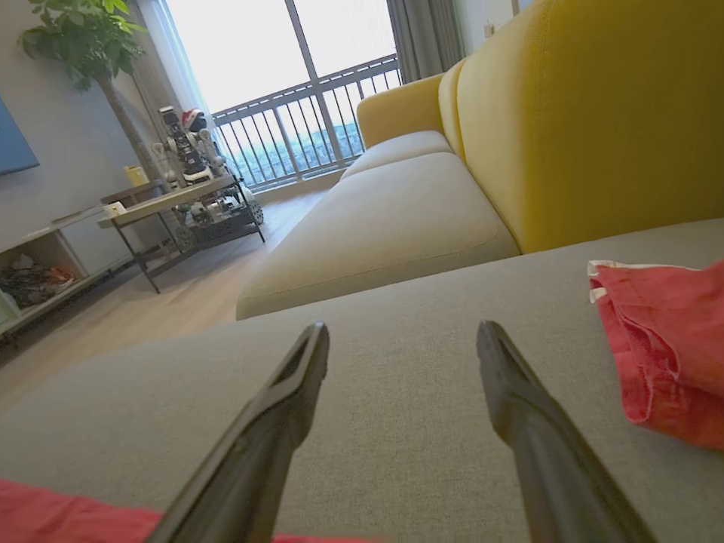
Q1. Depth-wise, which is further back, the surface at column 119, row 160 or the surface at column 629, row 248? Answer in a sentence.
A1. Comparing the surface at column 629, row 248 and the surface at column 119, row 160, the more distant object is the surface at column 119, row 160.

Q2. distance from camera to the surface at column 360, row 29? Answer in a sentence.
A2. Along the camera's viewing axis, the surface at column 360, row 29 is 3.62 m out.

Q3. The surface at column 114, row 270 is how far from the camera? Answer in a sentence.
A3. The surface at column 114, row 270 has a depth from the camera of 2.90 m.

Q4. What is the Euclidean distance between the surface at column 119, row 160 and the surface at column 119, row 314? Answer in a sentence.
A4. The 3D distance between the surface at column 119, row 160 and the surface at column 119, row 314 comes to 1.80 m.

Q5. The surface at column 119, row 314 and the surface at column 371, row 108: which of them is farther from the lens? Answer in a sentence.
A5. Of the surface at column 119, row 314 and the surface at column 371, row 108, the more remote from the camera is the surface at column 371, row 108.

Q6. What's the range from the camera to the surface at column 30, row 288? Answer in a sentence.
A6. The camera sees the surface at column 30, row 288 at a depth of 2.23 m.

